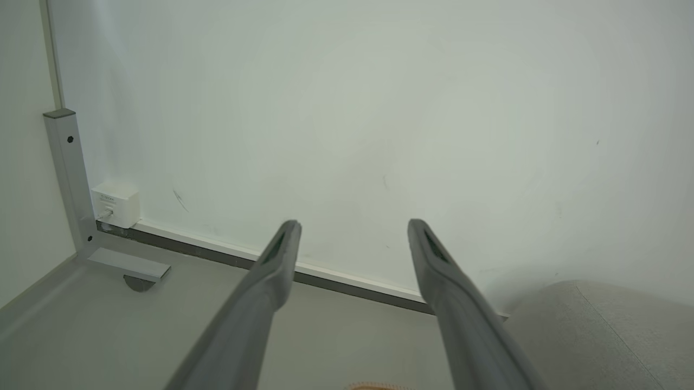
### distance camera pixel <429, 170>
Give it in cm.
around 58.8 centimetres

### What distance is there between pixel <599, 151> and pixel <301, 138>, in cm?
around 64.5 centimetres

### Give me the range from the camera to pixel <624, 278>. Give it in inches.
around 28.0 inches

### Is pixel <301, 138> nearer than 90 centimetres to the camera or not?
yes

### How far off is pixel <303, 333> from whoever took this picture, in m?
around 0.632 metres

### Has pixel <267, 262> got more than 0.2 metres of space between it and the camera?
no

